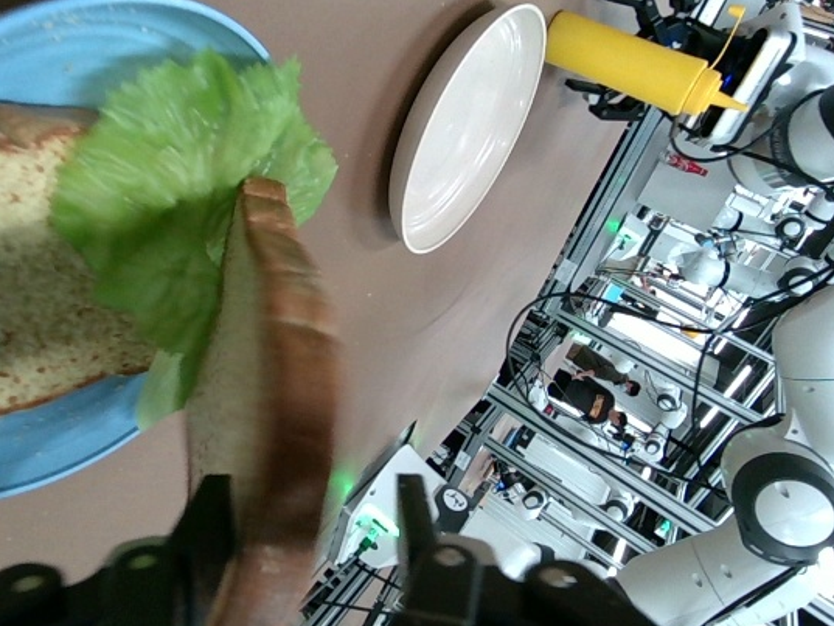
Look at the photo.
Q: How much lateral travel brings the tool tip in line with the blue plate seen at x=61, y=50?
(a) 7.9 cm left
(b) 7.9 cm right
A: (a)
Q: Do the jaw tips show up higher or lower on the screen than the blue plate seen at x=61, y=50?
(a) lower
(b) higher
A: (a)
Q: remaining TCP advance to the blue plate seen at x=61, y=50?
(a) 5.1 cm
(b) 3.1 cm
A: (b)
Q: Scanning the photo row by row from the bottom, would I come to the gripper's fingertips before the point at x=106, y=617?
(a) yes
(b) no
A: (b)
